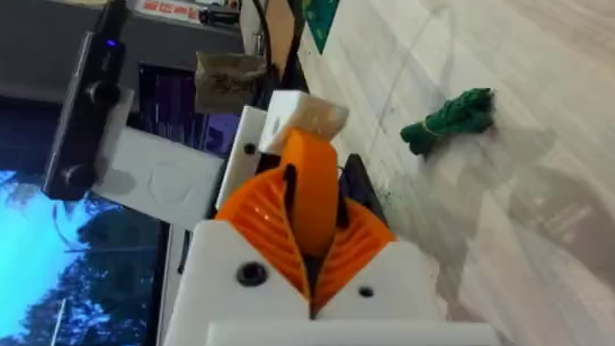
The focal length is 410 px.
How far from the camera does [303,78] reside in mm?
869

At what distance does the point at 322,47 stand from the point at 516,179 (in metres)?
0.514

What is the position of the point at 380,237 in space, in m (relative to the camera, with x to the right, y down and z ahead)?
(0.029, 0.026, 0.167)

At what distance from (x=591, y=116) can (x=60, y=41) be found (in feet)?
10.205

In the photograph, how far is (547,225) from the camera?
0.257 meters

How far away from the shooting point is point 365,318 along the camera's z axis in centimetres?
12.8

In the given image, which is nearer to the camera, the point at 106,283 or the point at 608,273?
the point at 608,273

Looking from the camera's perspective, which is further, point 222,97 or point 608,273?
point 222,97

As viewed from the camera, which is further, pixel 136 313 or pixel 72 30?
pixel 136 313

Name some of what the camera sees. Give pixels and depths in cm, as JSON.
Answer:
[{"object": "dark green vegetable", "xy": [452, 120], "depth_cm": 32.0}]

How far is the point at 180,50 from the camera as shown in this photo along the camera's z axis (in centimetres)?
288.2

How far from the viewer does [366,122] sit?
52.8 cm

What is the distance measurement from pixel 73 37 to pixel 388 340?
3.124 metres

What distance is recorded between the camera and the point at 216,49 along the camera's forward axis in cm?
296.9

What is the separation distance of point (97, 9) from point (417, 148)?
9.347 ft

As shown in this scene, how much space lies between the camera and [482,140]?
32.0 centimetres

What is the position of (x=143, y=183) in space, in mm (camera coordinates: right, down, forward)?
(-121, 7, 303)

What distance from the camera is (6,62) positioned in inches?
104.17
